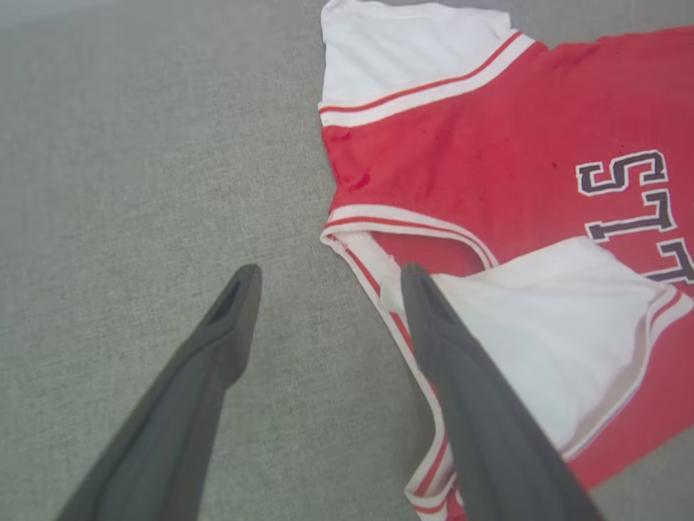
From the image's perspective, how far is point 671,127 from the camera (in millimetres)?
240

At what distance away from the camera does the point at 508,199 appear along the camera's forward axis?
21.3cm

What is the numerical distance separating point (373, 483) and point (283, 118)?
8.63 inches

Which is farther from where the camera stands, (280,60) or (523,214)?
(280,60)

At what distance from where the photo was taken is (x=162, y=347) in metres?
0.183

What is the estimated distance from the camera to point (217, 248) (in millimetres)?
201

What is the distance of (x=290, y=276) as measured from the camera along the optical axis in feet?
0.648

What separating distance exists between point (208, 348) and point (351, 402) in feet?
0.399

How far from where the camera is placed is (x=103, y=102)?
0.239 meters

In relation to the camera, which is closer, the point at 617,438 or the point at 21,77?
the point at 617,438

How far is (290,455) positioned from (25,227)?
0.202m

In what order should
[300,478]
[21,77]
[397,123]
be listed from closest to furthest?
1. [300,478]
2. [397,123]
3. [21,77]

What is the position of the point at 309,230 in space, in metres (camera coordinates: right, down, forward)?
(-0.021, -0.018, 0.207)

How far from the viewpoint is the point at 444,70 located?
9.71 inches

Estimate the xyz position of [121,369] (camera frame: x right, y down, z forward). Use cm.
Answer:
(-11.4, 5.5, 17.9)

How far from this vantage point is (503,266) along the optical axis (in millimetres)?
186

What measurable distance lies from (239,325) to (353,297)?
0.377ft

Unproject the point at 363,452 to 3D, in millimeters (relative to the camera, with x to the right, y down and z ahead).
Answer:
(9, 94, 176)

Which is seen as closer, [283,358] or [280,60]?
[283,358]

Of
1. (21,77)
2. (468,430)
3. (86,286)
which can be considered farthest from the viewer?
(21,77)

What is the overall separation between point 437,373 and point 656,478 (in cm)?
20.7

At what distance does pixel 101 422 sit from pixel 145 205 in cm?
11.9

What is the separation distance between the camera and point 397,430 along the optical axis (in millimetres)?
179
